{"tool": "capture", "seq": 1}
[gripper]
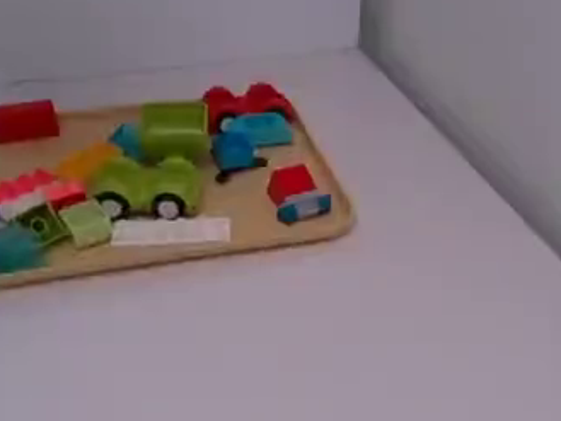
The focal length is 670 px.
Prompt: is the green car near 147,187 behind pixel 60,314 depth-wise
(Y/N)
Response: Y

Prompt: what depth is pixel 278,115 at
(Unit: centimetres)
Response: 70.4 centimeters

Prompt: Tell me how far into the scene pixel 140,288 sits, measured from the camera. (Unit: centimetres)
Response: 51.3 centimeters

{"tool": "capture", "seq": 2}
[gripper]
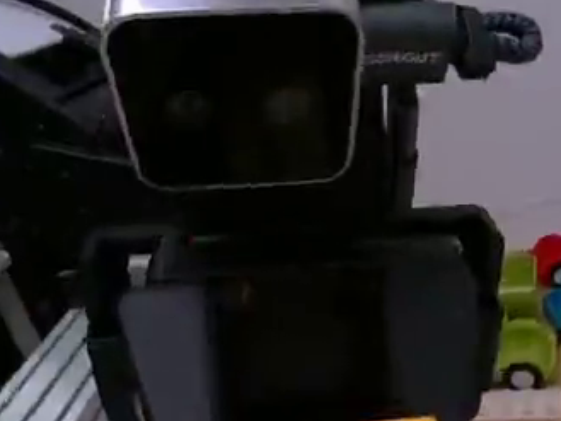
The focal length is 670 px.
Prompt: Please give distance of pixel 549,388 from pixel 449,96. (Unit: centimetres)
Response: 38.1 centimeters

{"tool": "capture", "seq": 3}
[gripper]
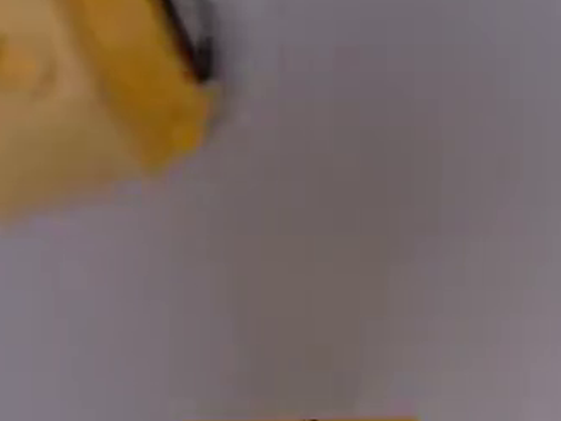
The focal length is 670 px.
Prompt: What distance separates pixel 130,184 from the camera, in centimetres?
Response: 14.1 centimeters

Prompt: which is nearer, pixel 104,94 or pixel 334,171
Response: pixel 104,94

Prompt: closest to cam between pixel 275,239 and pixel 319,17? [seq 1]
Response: pixel 275,239

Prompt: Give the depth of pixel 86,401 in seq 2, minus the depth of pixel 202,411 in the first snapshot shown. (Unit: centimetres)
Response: 19.9 centimeters

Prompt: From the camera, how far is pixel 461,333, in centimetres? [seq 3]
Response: 15.2 centimeters

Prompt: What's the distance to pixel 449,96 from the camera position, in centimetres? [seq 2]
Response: 76.1 centimeters

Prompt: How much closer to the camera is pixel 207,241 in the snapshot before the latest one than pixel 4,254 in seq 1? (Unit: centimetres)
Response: 36.4 centimeters

